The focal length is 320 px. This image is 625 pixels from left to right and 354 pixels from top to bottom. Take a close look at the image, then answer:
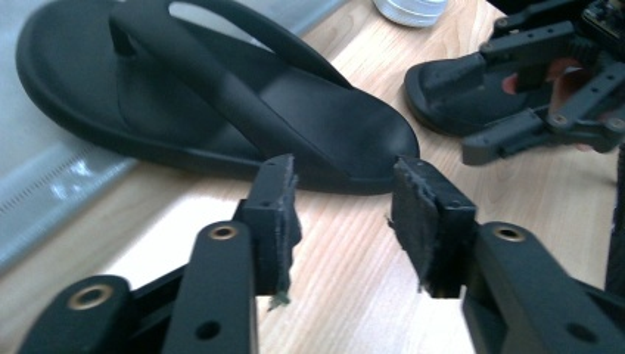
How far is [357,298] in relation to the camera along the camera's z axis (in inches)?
8.70

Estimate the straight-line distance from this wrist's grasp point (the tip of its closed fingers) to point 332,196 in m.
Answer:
0.138

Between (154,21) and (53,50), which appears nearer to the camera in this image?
(154,21)

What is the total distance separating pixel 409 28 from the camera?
1.222 feet

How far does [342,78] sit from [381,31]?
0.141m

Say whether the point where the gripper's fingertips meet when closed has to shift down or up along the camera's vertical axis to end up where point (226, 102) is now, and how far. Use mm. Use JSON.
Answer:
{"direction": "up", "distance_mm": 50}

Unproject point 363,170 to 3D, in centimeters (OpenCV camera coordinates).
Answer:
(3.9, -0.4, 23.7)

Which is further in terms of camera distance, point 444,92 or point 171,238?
point 444,92

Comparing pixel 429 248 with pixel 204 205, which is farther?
pixel 204 205

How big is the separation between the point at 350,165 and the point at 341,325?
0.109 metres

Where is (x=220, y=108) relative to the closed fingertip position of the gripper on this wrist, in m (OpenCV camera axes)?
(-0.064, -0.047, 0.077)

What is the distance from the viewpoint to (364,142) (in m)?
0.247

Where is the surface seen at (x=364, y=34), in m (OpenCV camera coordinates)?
(0.059, -0.154, 0.346)

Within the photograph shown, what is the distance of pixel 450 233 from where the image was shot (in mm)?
76

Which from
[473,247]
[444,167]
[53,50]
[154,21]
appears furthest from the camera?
[444,167]

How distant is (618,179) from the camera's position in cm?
36.3

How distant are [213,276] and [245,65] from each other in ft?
0.668

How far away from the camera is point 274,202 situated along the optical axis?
77mm

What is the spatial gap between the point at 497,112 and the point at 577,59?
0.120 metres

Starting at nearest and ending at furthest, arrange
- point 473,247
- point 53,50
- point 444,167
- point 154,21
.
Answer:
point 473,247 → point 154,21 → point 53,50 → point 444,167

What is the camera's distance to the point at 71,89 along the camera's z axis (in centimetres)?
19.1

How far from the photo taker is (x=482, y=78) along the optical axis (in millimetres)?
216

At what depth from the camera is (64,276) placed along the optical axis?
0.589 feet

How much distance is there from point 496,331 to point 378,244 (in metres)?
0.180

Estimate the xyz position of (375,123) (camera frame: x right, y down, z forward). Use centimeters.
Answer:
(5.2, -4.3, 25.6)

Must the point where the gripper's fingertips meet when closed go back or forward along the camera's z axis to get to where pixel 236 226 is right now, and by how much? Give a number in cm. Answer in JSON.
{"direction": "back", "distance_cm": 3.7}

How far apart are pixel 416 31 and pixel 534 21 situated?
0.594ft
